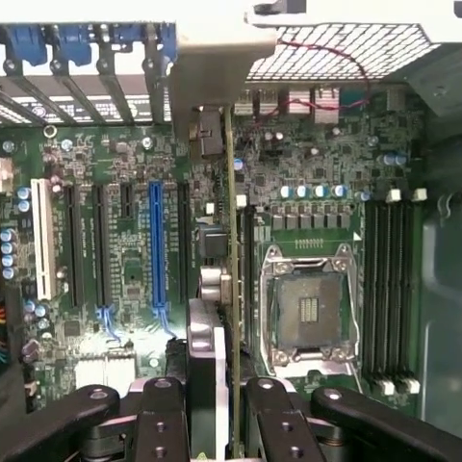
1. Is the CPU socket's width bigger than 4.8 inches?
no
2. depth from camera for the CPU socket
11.6 inches
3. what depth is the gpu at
4.8 inches
